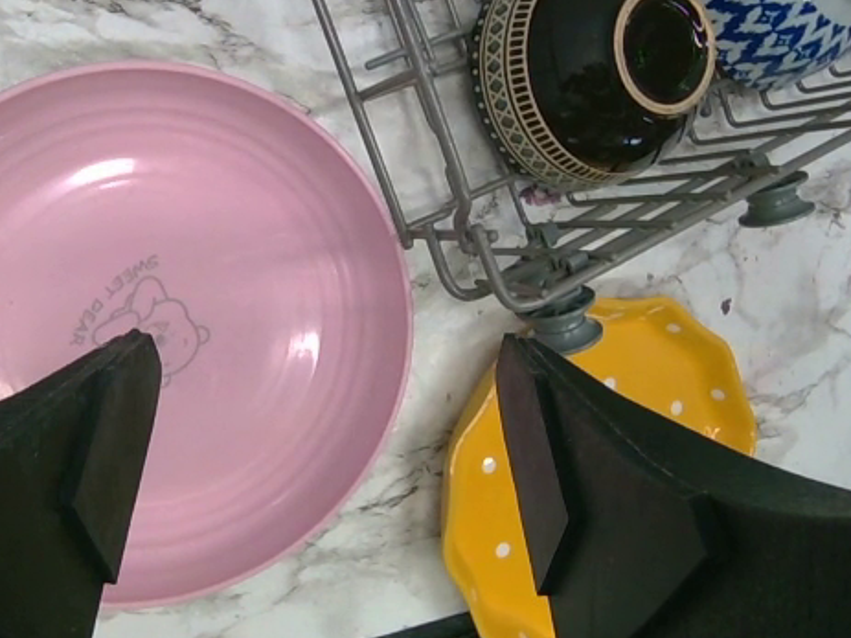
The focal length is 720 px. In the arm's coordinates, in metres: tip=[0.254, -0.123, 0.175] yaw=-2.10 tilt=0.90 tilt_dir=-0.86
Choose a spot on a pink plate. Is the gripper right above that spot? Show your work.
Pink plate: pixel (105, 199)
Spot straight below the gripper: (199, 295)
Offset right in the picture ~ -0.036 m
Offset up in the picture ~ 0.037 m
Picture right, in the arm's axes = (cos(yaw), sin(yaw)) = (cos(-2.10), sin(-2.10)) = (-0.505, -0.863)
Picture up, in the arm's axes = (-sin(yaw), cos(yaw)) = (0.863, -0.505)
Move = offset right * picture right + offset up * picture up = -0.036 * (-0.505, -0.863) + 0.037 * (0.863, -0.505) = (0.050, 0.012) m
Target = tip + move = (0.254, -0.123) + (0.050, 0.012) = (0.304, -0.111) m
Length of the move = sqrt(0.050**2 + 0.012**2) = 0.051 m
Lined up (within 0.02 m)? 0.051 >= 0.02, so no
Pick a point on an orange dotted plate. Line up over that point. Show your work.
Orange dotted plate: pixel (657, 355)
Spot straight below the gripper: (199, 295)
Offset right in the picture ~ 0.242 m
Offset up in the picture ~ -0.040 m
Picture right, in the arm's axes = (cos(yaw), sin(yaw)) = (cos(-2.10), sin(-2.10)) = (-0.505, -0.863)
Picture up, in the arm's axes = (-sin(yaw), cos(yaw)) = (0.863, -0.505)
Move = offset right * picture right + offset up * picture up = 0.242 * (-0.505, -0.863) + (-0.040) * (0.863, -0.505) = (-0.157, -0.189) m
Target = tip + move = (0.254, -0.123) + (-0.157, -0.189) = (0.097, -0.312) m
Length of the move = sqrt((-0.157)**2 + (-0.189)**2) = 0.246 m
Lined up before moving (within 0.02 m)? 0.246 >= 0.02, so no
